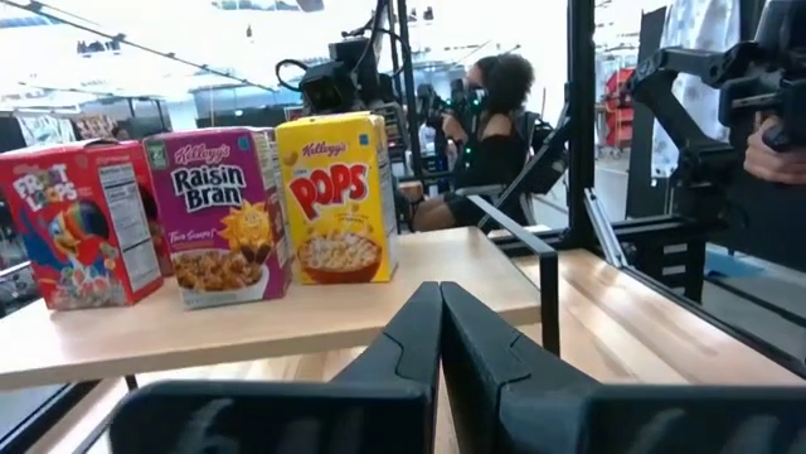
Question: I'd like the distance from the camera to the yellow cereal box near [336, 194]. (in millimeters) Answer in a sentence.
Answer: Relative to the camera, the yellow cereal box near [336, 194] sits at a depth of 297 millimeters.

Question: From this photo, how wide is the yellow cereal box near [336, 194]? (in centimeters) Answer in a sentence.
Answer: A grasp on the yellow cereal box near [336, 194] requires a jaw opening of about 7.8 centimeters.

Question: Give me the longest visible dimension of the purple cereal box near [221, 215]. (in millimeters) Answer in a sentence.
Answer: Tip to tip, the purple cereal box near [221, 215] measures about 123 millimeters.

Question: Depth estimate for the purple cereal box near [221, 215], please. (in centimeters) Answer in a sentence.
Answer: The range from the camera to the purple cereal box near [221, 215] is 28.2 centimeters.

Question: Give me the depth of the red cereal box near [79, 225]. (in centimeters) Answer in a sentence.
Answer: Seen from the camera, the red cereal box near [79, 225] lies at a depth of 30.0 centimeters.

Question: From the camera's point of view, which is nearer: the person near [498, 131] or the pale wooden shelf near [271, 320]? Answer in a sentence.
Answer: Between the person near [498, 131] and the pale wooden shelf near [271, 320], the one more in the foreground is the pale wooden shelf.

